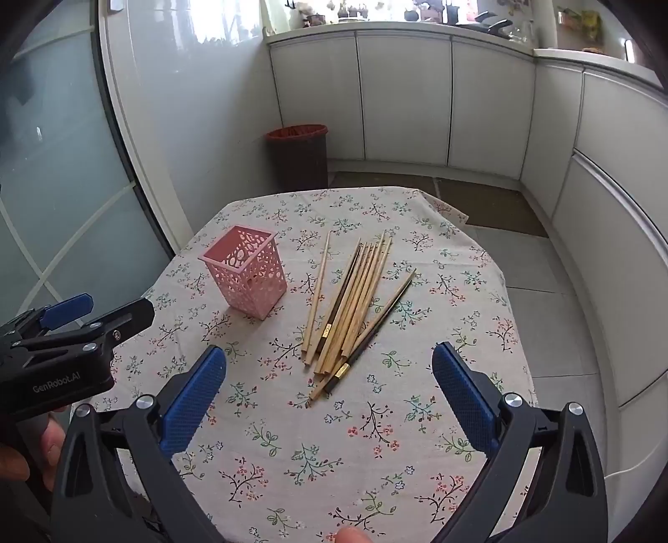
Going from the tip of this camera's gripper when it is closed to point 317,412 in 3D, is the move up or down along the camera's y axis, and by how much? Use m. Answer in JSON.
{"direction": "down", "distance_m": 0.108}

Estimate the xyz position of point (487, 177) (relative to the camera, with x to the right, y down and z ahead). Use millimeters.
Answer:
(782, -492, 1030)

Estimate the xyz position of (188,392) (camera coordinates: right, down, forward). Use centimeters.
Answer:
(-5.0, 4.1, 7.5)

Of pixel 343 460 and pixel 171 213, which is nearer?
pixel 343 460

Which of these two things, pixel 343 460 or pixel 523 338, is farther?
pixel 523 338

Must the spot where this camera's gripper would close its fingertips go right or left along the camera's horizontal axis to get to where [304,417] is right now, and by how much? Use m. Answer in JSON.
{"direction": "left", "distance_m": 0.028}

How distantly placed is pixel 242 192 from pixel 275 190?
273 millimetres

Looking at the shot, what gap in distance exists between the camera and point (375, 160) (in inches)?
45.37

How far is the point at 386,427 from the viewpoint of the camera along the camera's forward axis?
0.749 ft

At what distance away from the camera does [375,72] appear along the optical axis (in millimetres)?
823

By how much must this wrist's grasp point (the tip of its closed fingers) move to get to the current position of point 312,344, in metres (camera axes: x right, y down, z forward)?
(-0.021, 0.046, 0.175)

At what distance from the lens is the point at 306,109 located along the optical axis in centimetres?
102.3

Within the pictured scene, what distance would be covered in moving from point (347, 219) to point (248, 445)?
40.5 cm

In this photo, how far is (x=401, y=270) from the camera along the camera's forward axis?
0.381 m

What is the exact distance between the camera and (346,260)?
0.410 meters

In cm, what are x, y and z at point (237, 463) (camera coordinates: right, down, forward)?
(-9.8, 19.9, 20.9)

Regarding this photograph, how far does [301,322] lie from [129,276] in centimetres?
36.6

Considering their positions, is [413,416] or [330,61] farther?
[330,61]

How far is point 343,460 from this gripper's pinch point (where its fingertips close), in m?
0.166

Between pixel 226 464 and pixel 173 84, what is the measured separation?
0.843 metres

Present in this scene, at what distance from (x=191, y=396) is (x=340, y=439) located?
0.202 meters

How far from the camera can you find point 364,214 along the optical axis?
19.20 inches

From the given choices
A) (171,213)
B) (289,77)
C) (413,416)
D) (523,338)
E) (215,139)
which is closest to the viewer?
(413,416)

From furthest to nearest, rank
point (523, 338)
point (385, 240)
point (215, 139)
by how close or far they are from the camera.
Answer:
1. point (215, 139)
2. point (523, 338)
3. point (385, 240)

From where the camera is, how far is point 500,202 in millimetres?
959

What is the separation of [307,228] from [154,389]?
381mm

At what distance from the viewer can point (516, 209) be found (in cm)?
91.6
